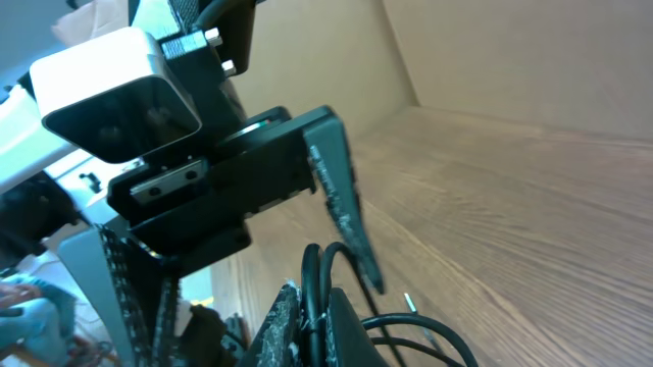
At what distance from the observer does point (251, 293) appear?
2.324 ft

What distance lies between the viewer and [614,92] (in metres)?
0.54

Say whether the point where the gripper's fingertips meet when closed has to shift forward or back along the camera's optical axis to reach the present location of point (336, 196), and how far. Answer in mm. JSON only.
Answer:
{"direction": "forward", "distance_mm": 50}

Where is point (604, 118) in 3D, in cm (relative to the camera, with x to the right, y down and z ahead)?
(49.6, -11.1, 58.0)

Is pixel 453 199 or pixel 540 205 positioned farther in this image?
pixel 453 199

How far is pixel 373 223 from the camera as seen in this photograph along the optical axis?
703 mm

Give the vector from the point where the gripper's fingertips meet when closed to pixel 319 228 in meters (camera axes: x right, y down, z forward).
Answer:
(-0.009, 0.077, 0.692)

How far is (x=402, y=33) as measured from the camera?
953mm

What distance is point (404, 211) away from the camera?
2.250ft

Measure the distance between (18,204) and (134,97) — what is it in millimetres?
350

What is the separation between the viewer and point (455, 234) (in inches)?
22.45

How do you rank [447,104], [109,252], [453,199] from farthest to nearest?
[447,104], [453,199], [109,252]

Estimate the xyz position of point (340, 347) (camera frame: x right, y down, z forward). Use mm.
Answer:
(3, 31, 61)

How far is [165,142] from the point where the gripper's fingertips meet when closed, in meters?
0.10

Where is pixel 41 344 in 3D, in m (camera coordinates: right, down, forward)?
(-1.290, 0.743, 1.504)

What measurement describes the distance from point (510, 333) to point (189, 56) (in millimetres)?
459

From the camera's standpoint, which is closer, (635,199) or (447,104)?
(635,199)

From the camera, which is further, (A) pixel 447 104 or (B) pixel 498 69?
(A) pixel 447 104

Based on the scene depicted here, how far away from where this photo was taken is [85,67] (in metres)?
0.11

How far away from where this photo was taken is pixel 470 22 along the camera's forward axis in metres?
0.72

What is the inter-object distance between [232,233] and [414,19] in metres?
0.87

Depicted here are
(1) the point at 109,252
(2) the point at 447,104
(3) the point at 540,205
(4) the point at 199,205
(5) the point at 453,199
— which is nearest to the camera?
(1) the point at 109,252

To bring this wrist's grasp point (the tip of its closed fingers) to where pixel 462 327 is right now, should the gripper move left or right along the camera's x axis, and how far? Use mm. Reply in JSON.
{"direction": "right", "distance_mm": 184}

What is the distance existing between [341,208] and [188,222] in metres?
0.09

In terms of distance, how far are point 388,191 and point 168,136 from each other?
67.2cm

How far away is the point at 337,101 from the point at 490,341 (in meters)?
0.79

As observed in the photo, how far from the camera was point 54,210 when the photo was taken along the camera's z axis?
0.37 m
